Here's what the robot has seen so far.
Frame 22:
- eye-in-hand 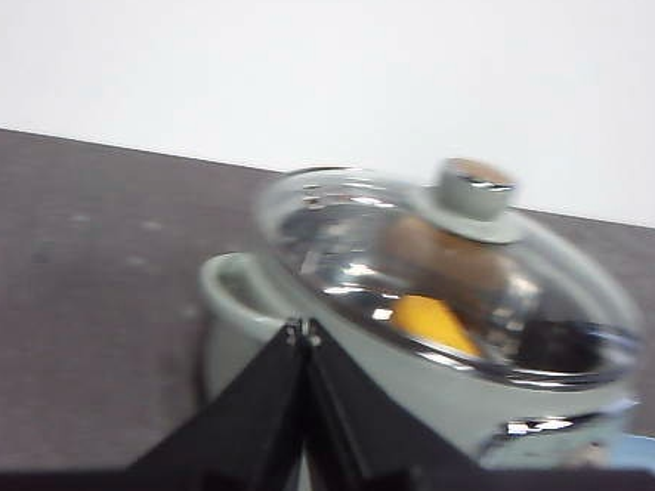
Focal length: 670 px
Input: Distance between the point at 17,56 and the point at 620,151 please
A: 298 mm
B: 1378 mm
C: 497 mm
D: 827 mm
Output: D
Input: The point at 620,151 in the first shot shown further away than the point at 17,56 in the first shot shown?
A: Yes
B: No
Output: A
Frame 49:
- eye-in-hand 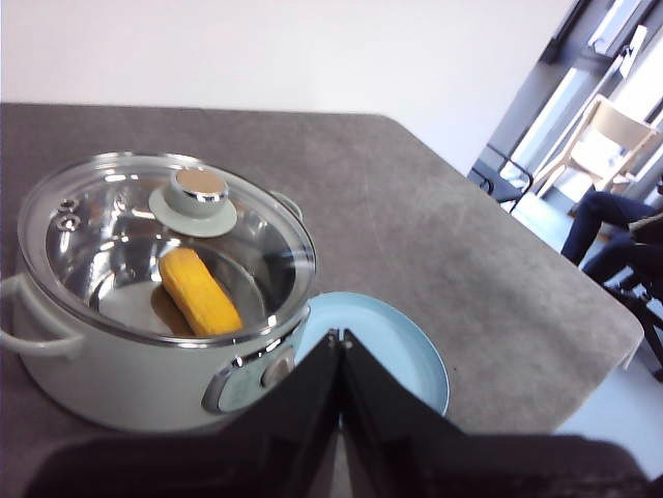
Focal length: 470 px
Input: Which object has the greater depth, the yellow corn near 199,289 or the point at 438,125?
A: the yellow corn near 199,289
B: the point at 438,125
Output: B
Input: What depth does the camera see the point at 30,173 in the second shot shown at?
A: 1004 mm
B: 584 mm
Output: B
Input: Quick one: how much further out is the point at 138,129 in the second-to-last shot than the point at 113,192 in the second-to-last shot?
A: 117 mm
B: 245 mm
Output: A
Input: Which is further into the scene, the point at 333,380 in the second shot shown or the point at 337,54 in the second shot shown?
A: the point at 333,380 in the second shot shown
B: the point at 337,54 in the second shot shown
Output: B
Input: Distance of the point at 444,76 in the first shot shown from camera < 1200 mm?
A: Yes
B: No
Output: A
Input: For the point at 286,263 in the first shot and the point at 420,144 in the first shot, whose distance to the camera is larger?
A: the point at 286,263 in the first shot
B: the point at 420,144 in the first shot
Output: B
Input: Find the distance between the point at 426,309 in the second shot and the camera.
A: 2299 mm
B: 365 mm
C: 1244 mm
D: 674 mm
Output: D
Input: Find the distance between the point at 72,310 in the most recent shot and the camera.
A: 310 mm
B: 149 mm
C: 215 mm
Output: A
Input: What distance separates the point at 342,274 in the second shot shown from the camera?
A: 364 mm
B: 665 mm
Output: B
